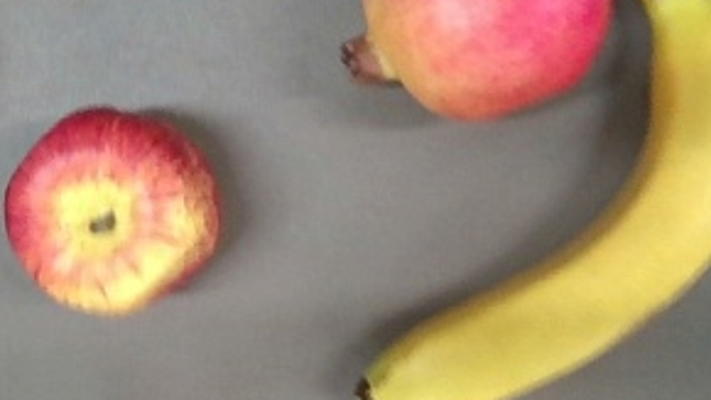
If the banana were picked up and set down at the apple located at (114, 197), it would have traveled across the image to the left.
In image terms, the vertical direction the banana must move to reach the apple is up.
